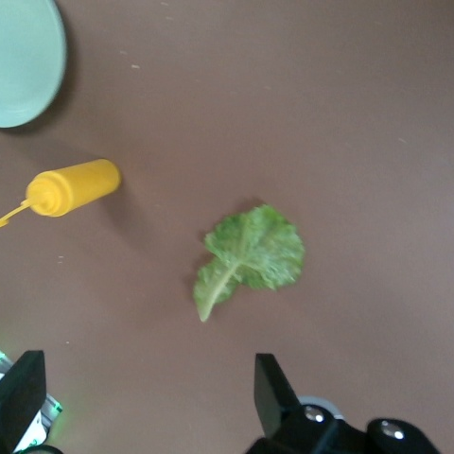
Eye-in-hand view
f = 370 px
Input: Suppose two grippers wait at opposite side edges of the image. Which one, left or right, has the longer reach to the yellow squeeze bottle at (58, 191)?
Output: right
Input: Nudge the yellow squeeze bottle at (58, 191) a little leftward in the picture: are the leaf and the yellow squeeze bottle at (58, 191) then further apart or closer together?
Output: further apart
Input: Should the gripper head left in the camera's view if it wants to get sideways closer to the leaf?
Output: no
